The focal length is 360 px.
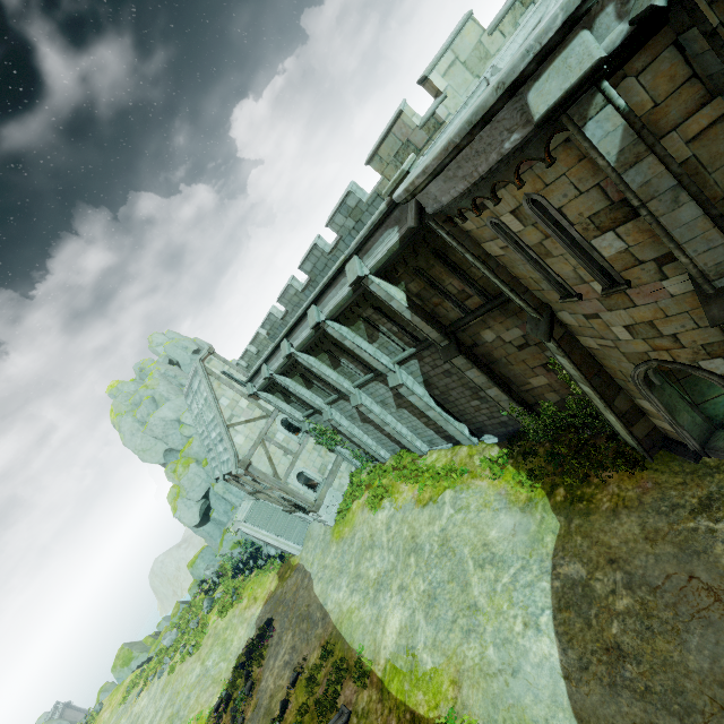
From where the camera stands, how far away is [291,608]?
22484 millimetres

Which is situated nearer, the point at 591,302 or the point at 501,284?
the point at 591,302

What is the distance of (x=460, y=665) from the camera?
11.1 m

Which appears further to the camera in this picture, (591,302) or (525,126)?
(591,302)

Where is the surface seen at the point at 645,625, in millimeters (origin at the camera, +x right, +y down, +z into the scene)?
(6642, 6164, 8484)

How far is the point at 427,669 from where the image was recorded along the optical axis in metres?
11.9

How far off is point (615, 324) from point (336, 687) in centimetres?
1735

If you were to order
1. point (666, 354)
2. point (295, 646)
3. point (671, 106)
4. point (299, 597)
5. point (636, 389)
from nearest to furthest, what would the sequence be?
point (671, 106)
point (666, 354)
point (636, 389)
point (295, 646)
point (299, 597)

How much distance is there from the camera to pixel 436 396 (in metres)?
16.6

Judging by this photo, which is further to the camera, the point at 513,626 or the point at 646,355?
the point at 513,626

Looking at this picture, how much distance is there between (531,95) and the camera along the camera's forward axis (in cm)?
479

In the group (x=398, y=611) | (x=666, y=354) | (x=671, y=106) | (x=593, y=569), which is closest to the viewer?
(x=671, y=106)

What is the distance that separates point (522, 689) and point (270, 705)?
597 inches

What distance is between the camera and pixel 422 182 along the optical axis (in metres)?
6.96

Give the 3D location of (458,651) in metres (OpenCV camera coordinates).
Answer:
(3.05, 9.11, 11.41)

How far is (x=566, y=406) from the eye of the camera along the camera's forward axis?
527 inches

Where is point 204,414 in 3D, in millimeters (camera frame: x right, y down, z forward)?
(-11437, 3812, 26234)

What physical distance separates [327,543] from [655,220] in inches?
942

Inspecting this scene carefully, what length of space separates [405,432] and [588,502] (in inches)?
382

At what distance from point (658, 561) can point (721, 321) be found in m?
6.69

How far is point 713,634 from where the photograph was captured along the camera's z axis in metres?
7.53

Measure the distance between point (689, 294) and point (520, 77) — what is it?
4.74 m

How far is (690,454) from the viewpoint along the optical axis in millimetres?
9742
